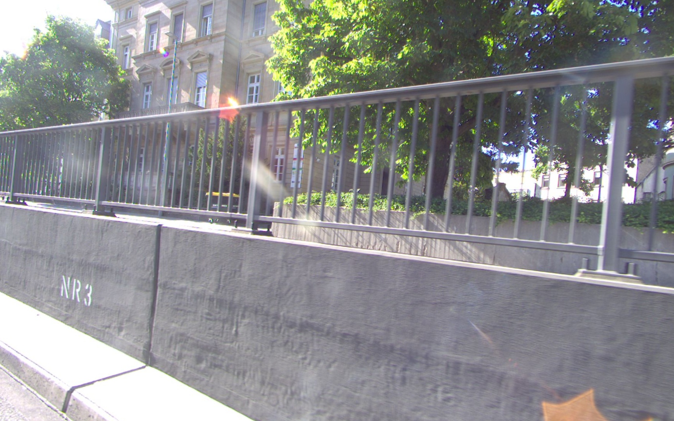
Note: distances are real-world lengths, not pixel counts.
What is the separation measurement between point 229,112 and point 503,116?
2.16 metres

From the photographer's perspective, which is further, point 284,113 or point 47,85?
point 47,85

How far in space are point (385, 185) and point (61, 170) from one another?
2347 centimetres

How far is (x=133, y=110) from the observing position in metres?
27.7

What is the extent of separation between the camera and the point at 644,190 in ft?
152

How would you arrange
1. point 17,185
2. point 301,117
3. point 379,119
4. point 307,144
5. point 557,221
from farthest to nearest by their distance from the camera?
1. point 307,144
2. point 557,221
3. point 17,185
4. point 301,117
5. point 379,119

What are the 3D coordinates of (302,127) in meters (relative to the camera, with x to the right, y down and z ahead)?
(-0.25, -0.58, 2.86)

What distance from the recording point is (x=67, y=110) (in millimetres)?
23996

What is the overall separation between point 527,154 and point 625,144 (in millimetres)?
428

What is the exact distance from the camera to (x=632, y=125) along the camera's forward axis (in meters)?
1.76

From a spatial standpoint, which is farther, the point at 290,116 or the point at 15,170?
the point at 15,170

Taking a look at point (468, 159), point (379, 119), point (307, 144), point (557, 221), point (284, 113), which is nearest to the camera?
point (379, 119)

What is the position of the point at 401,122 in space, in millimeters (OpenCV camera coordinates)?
(399, -521, 2353)

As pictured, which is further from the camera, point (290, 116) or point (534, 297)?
point (534, 297)

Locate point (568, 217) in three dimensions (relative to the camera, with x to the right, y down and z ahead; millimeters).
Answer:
(4189, 112, 6744)

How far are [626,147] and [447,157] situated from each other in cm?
939

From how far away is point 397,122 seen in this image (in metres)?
2.43

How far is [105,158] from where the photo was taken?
4.37 m

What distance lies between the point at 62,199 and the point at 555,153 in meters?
5.38

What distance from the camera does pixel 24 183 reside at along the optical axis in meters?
5.46

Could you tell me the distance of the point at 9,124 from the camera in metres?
25.7

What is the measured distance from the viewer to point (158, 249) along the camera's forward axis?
10.4 ft

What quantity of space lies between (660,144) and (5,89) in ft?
112
